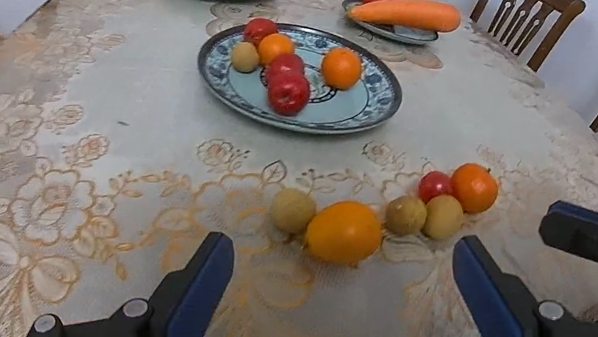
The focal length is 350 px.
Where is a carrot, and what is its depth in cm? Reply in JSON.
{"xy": [413, 13], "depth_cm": 43.4}
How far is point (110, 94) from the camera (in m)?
0.22
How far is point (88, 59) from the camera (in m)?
0.25
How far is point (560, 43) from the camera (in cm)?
115.6
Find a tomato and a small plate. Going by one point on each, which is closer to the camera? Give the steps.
Tomato: pixel (288, 90), depth ≈ 23.4 cm
Small plate: pixel (366, 105), depth ≈ 28.8 cm
Depths: 23.4 < 28.8
Closer: tomato
